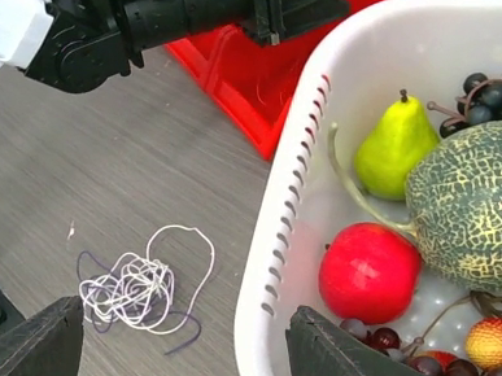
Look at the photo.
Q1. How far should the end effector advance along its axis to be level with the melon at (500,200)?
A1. 141 mm or so.

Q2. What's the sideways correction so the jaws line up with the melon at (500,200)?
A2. Around 190 mm right.

